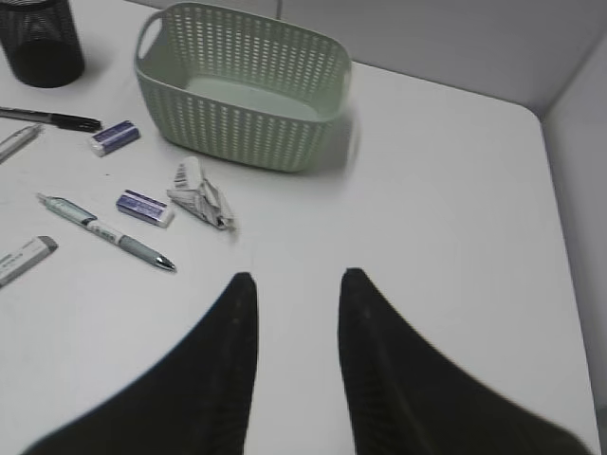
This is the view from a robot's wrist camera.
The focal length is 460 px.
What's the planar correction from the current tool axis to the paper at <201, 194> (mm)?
87 millimeters left, 94 millimeters down
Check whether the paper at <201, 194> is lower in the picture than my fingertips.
no
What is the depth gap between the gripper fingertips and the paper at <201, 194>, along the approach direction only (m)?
approximately 0.306 meters
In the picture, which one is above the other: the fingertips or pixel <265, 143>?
pixel <265, 143>
